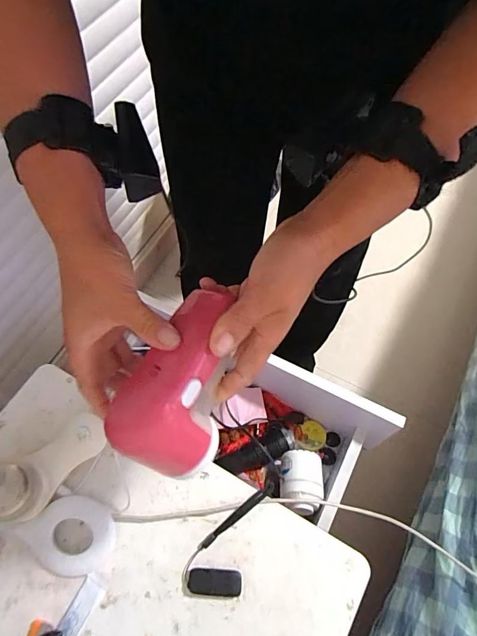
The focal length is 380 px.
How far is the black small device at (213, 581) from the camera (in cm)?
39.4
